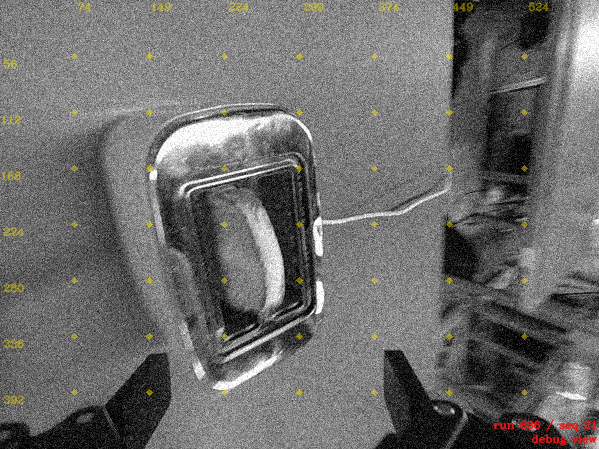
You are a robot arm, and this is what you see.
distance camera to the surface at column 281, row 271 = 273 mm
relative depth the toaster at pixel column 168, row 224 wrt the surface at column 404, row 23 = -349 mm
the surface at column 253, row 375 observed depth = 341 mm
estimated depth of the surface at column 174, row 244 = 264 mm
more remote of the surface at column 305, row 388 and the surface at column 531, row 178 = The surface at column 531, row 178
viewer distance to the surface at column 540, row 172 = 1220 mm
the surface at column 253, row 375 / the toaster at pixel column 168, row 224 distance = 172 mm
